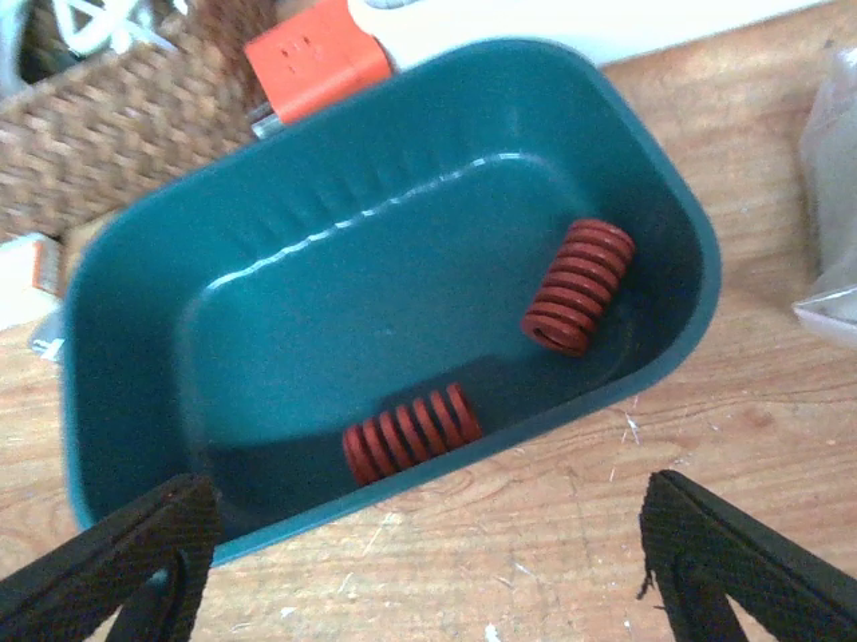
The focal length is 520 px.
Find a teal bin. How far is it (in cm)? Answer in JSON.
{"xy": [335, 308], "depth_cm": 26.1}
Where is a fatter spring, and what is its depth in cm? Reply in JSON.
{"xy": [579, 286], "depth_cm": 20.7}
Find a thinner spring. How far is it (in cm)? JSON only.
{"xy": [409, 434], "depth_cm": 20.1}
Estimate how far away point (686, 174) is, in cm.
24.7
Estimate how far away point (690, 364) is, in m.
0.216
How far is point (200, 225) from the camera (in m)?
0.251
